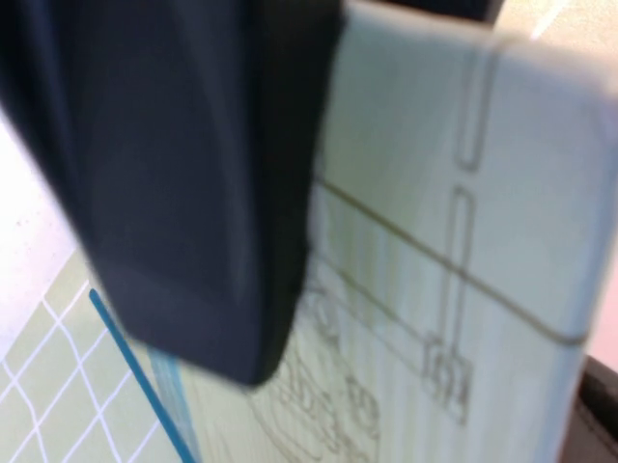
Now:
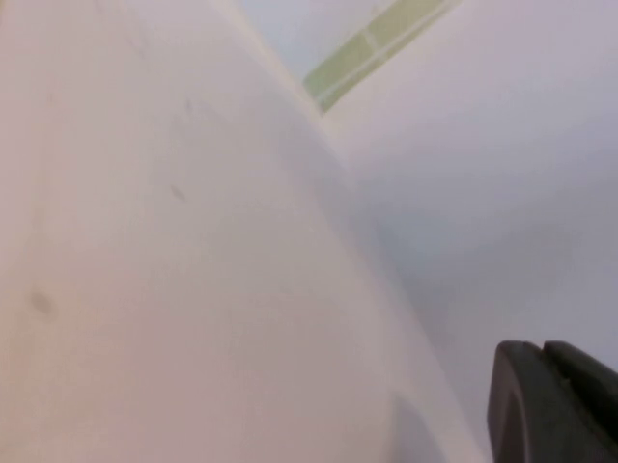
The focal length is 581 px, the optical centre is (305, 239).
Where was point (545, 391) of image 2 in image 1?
on the gripper
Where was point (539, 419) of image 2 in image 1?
on the gripper
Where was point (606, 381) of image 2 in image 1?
on the gripper
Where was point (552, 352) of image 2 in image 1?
on the gripper
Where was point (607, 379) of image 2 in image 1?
on the gripper
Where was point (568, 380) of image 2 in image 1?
on the gripper
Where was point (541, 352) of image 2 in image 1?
on the gripper
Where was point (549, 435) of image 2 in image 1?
on the gripper
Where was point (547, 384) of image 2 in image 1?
on the gripper
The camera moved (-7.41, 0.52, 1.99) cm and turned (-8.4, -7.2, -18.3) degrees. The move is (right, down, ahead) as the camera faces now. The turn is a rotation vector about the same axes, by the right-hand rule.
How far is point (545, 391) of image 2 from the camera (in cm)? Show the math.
Same point in image 1: it moves with the camera, so can't triangulate
Estimated depth ≈ 9.0 cm
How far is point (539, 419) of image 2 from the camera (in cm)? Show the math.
Same point in image 1: it moves with the camera, so can't triangulate
Estimated depth ≈ 8.2 cm
